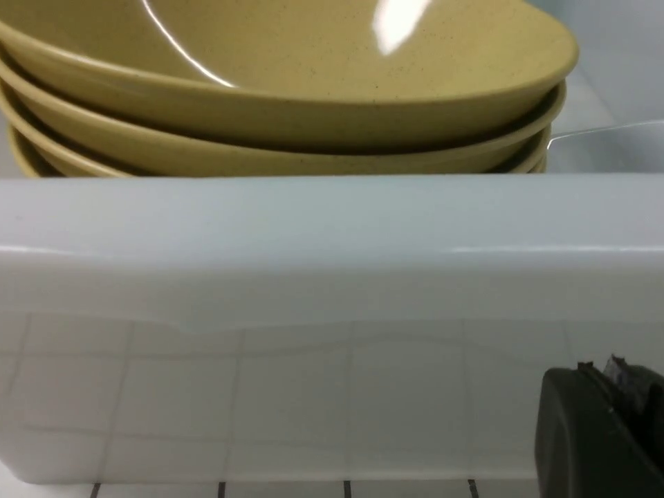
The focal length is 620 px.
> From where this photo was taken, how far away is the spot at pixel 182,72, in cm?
31.2 centimeters
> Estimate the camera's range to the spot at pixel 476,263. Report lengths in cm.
11.0 centimeters
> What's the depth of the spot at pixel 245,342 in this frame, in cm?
14.9 centimeters
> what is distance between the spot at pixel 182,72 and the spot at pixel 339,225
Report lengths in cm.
22.5 centimeters
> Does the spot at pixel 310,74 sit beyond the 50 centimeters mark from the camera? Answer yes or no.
No
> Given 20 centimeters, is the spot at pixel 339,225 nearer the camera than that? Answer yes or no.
Yes
